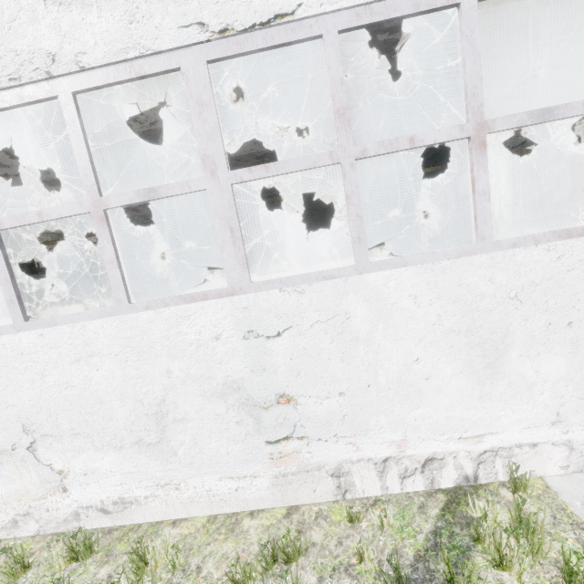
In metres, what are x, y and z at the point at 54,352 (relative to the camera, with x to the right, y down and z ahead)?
(-2.79, 0.71, 3.42)

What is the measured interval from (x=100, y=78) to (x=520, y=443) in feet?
19.7

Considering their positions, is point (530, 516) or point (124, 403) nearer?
point (530, 516)

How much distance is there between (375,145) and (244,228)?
14307 millimetres

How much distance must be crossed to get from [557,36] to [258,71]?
7.52 m

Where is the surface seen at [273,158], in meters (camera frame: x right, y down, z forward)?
(-0.82, -5.89, 12.86)

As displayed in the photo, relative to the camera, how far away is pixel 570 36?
7.31 metres

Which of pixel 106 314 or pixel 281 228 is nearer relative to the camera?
pixel 106 314

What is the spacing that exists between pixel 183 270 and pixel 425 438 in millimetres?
8631

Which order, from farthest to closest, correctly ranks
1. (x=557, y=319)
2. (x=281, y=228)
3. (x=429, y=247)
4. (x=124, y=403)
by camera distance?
(x=281, y=228)
(x=429, y=247)
(x=124, y=403)
(x=557, y=319)

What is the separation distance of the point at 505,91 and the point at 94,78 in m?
12.7

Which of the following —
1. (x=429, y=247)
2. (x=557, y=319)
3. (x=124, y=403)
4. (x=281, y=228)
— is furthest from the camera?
(x=281, y=228)

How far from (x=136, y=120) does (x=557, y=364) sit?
979cm

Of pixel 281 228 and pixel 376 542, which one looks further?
pixel 281 228

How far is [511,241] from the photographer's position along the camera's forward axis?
9.95 ft

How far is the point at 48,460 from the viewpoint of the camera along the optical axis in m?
3.67

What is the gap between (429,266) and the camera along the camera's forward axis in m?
3.07

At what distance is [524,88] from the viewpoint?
997 centimetres

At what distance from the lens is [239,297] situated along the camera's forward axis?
127 inches

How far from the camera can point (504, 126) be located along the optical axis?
112 inches

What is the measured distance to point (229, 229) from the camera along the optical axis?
3.14 m

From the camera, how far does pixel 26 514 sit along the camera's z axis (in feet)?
12.5

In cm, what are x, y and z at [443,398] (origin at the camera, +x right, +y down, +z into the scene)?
(171, 120, 331)
